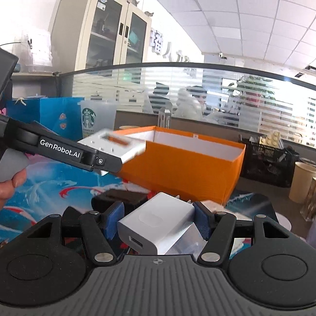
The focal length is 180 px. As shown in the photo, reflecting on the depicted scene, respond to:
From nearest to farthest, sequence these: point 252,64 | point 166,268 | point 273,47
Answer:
point 166,268, point 273,47, point 252,64

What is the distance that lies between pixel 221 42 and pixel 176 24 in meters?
1.346

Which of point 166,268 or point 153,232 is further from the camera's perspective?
point 153,232

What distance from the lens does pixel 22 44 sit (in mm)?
739

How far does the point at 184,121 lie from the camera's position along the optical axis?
0.668m

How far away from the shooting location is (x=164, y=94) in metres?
0.687

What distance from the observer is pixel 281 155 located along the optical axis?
1.436 ft

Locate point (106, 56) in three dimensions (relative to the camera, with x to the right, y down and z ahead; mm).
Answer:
(-376, -748, 1151)

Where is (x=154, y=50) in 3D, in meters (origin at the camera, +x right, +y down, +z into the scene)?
(-0.052, -1.572, 2.314)

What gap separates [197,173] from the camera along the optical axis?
30.7cm

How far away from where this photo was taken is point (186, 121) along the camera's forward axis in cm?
66.3

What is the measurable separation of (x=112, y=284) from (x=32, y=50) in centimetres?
123.6

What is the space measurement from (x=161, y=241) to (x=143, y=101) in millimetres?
701

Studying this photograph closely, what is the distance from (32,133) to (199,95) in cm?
60.6

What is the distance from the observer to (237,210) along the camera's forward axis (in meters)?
0.321

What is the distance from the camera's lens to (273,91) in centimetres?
49.6

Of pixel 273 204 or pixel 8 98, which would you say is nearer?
pixel 273 204

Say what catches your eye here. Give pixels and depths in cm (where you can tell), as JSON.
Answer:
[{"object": "black wire basket", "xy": [267, 165]}, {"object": "white USB charger", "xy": [155, 226], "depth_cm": 10.7}]
